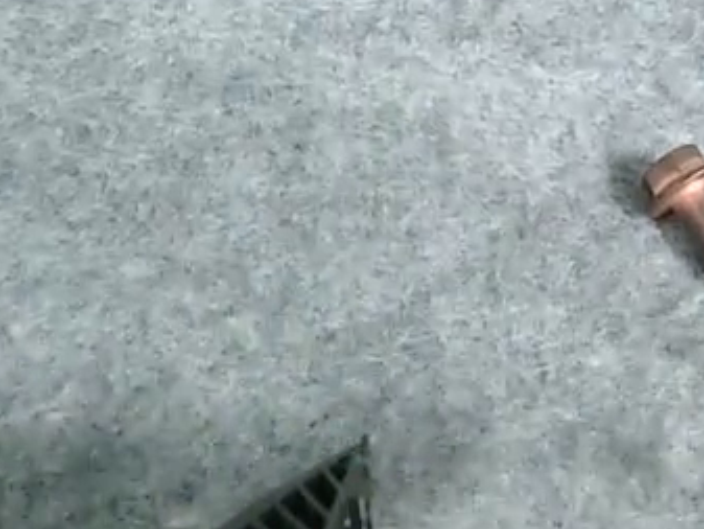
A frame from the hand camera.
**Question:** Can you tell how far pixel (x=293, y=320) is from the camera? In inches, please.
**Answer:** 7.4 in

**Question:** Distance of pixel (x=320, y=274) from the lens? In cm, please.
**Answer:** 19.3 cm

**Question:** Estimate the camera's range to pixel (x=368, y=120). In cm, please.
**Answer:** 21.6 cm

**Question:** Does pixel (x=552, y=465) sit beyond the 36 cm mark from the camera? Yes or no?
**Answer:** no

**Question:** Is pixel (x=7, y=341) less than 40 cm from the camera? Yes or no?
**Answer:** yes

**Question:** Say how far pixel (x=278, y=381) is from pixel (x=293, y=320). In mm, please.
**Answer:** 14 mm

